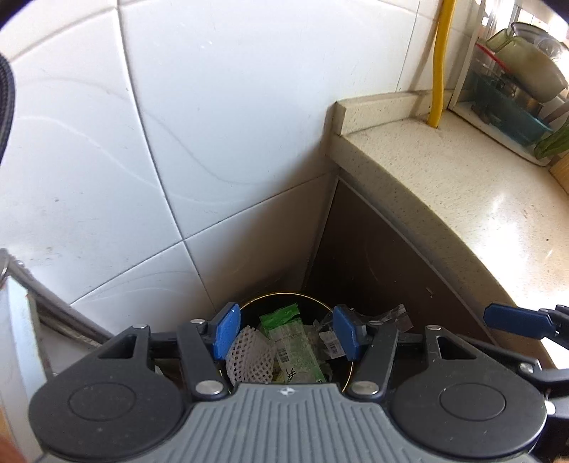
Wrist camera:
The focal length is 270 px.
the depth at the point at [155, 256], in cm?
27.5 cm
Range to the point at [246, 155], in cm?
25.6 cm
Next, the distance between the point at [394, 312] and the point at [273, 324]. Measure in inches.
8.5 in
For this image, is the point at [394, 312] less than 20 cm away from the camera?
No
